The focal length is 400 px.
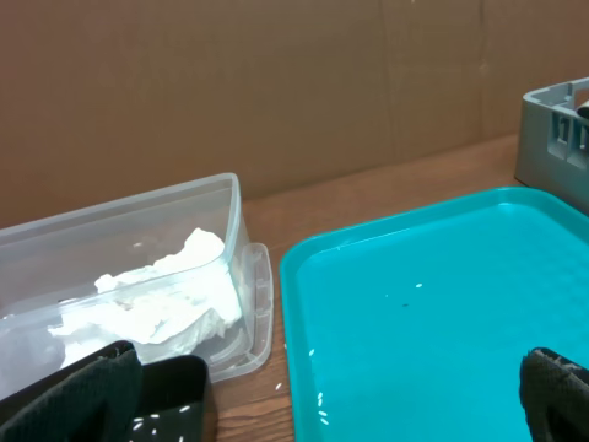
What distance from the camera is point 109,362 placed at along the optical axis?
0.285 feet

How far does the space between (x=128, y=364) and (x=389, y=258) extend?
1.098ft

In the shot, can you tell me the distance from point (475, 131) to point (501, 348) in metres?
0.427

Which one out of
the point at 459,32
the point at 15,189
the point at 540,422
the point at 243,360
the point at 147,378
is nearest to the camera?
the point at 540,422

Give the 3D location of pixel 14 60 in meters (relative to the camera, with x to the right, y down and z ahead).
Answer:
(-0.354, -0.204, 0.539)

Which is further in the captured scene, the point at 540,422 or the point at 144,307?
the point at 144,307

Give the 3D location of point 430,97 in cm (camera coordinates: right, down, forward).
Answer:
(20.2, -18.3, 57.6)

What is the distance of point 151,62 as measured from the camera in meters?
0.543

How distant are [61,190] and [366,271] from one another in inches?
19.28

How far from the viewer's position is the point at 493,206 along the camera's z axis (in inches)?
17.17

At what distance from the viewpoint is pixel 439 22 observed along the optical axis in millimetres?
529

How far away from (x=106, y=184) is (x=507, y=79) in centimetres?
62.4

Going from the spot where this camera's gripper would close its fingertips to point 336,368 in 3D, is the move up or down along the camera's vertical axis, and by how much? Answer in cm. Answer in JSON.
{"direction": "down", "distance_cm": 7.8}

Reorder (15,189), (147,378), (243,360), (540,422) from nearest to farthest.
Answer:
(540,422) → (147,378) → (243,360) → (15,189)

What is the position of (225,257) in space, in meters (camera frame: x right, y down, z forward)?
(-0.048, 0.026, 0.288)

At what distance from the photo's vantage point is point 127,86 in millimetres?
557

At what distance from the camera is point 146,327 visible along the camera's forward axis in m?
0.320

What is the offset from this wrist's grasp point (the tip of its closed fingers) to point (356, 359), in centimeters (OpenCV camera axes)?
(4.0, 7.2, 20.9)

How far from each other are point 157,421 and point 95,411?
0.825ft

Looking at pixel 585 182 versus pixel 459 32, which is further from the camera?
pixel 459 32

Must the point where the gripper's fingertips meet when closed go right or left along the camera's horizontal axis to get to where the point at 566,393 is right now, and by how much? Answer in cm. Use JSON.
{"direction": "right", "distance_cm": 4.5}

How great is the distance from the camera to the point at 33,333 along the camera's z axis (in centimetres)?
29.1

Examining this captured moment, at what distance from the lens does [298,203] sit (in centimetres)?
57.7

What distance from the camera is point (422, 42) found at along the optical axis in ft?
1.769

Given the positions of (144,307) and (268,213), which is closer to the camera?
(144,307)

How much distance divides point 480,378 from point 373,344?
0.271 feet

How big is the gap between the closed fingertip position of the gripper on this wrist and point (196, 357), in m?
0.220
